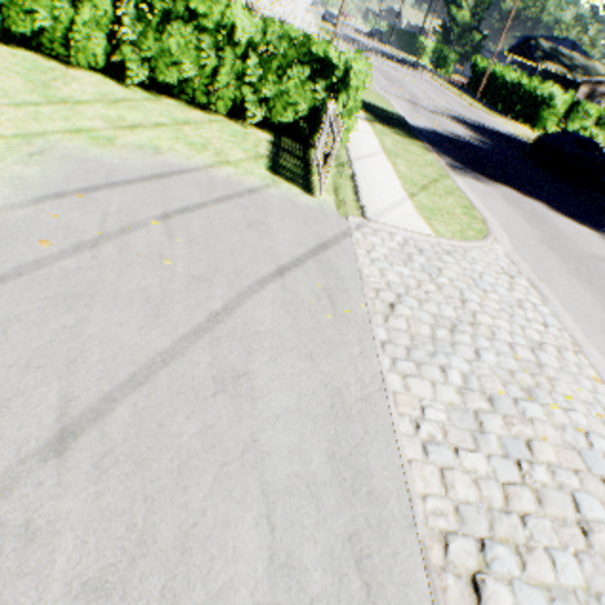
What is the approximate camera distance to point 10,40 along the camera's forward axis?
46.7 ft

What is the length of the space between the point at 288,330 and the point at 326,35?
58.5m

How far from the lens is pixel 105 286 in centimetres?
615

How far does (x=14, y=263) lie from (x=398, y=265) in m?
5.25

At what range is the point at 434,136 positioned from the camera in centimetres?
2350

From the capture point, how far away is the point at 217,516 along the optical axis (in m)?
3.97

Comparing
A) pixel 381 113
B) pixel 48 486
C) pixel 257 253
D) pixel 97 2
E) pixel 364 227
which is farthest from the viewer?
pixel 381 113

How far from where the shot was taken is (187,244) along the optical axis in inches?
300

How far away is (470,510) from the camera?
15.3 feet

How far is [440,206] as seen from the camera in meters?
13.1

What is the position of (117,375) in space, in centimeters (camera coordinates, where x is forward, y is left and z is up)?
(497, 145, -60)

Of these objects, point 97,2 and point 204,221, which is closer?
point 204,221

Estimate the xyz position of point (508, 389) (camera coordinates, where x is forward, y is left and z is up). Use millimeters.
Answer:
(6627, -2341, -983)

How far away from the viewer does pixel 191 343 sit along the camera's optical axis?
569cm

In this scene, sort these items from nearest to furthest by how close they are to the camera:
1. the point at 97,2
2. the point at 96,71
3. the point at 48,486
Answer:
the point at 48,486
the point at 97,2
the point at 96,71

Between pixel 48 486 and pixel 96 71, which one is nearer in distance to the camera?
pixel 48 486

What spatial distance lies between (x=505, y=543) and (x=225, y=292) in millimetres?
3869

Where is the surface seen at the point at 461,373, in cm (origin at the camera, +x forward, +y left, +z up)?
(666, -180, -81)

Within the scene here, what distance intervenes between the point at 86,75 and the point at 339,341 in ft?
33.3

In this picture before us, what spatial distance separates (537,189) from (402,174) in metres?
7.84

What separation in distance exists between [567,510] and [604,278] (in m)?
8.91

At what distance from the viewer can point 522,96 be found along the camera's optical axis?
4507cm

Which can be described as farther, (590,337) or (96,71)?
(96,71)
